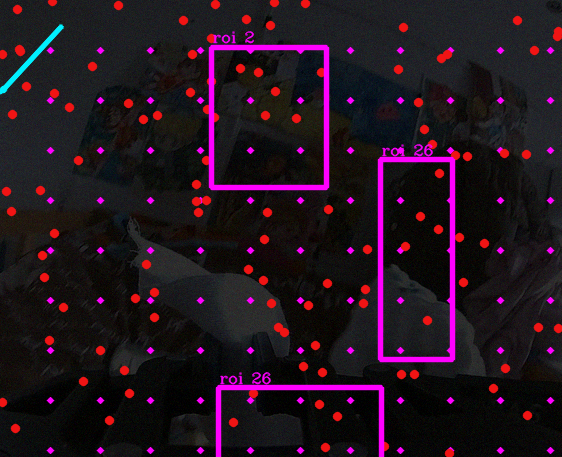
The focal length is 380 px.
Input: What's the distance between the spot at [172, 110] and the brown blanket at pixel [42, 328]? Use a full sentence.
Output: From the spot at [172, 110] to the brown blanket at pixel [42, 328] it is 1.07 m.
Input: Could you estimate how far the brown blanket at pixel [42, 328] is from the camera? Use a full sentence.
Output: The brown blanket at pixel [42, 328] is at a depth of 0.47 m.
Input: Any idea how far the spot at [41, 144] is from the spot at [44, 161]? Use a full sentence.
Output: From the spot at [41, 144] to the spot at [44, 161] it is 0.08 m.
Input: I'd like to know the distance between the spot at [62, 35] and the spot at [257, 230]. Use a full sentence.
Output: The Euclidean distance from the spot at [62, 35] to the spot at [257, 230] measures 1.19 m.
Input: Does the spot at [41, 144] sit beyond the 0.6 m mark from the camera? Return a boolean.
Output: true
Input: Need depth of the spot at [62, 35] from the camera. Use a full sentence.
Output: Relative to the camera, the spot at [62, 35] sits at a depth of 1.30 m.
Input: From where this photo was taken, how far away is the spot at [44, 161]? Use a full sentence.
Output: From the lens, the spot at [44, 161] is about 1.30 m away.
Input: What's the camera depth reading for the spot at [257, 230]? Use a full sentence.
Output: As far as I can tell, the spot at [257, 230] is 1.39 m from the camera.
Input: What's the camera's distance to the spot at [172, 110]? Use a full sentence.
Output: The spot at [172, 110] lies at roughly 1.36 m from the camera.
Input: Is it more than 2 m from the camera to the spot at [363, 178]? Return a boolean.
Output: false
